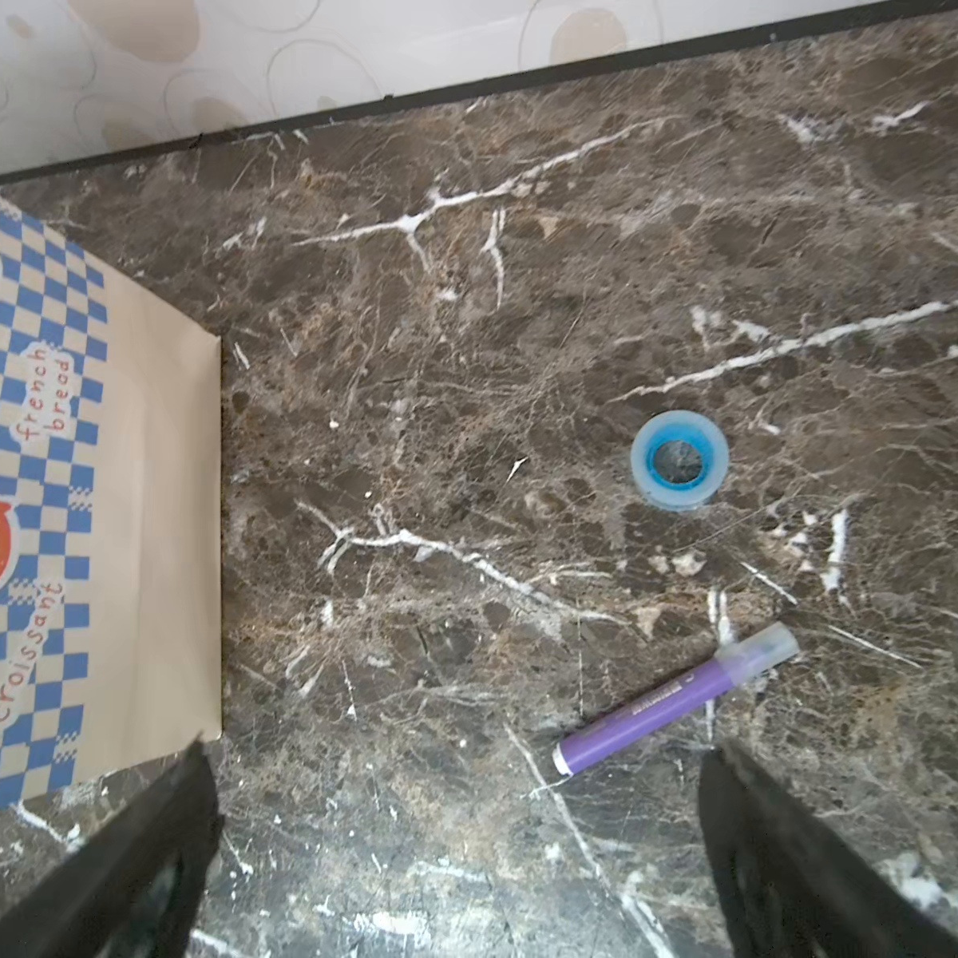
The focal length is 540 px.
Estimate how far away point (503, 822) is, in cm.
29.2
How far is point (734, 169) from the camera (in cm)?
32.9
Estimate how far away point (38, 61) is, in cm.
46.6
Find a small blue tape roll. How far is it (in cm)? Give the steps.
Position in the image: (672, 427)
Opposite edges: (644, 494), (714, 424)
Apparent size = sqrt((714 - 644)**2 + (494 - 424)**2) = 99 px
Real size ~ 5.1 cm
Distance = focal length * real size / apparent size = 540 * 5.1 / 99 = 27.8 cm
